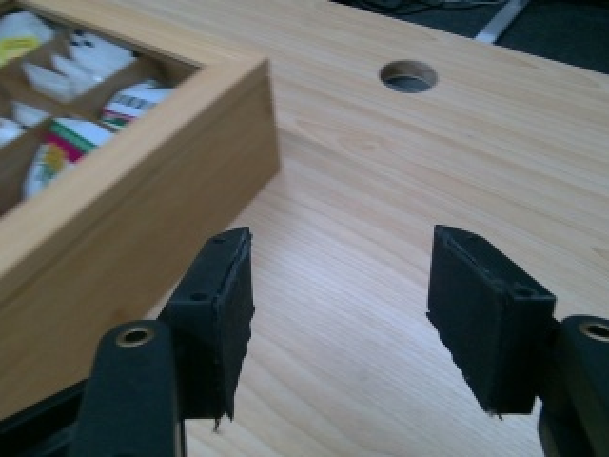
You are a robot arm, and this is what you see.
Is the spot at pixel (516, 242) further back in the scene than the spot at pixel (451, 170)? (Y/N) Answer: N
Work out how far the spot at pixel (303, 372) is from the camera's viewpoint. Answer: around 21.0 centimetres
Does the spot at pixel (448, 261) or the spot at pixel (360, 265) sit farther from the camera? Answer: the spot at pixel (360, 265)
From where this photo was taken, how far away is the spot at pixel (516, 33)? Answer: around 164.7 centimetres
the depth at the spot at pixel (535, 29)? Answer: around 166.0 centimetres
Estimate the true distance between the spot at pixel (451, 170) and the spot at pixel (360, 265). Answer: around 10.3 centimetres
